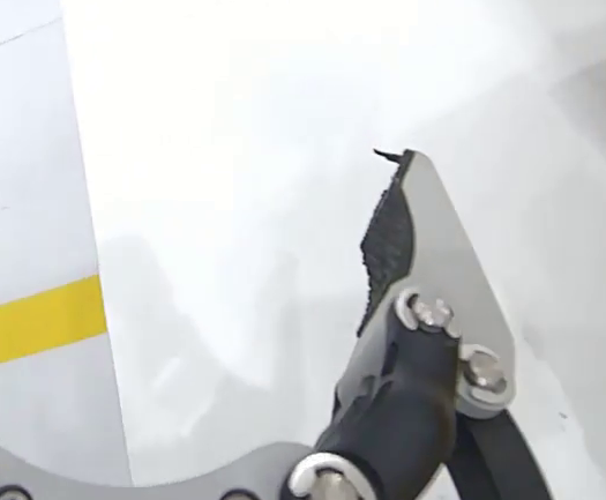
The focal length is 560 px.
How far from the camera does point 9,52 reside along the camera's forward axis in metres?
1.059

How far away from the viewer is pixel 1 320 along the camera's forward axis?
3.034ft

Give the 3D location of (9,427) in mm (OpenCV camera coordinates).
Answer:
(-469, 305, 883)

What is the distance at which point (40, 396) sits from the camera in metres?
0.896

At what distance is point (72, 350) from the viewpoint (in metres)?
0.910

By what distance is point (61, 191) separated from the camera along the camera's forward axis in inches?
38.36

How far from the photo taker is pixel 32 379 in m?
0.903

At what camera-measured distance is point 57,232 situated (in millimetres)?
953

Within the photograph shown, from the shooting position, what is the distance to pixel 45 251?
37.20 inches

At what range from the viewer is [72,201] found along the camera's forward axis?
968 millimetres
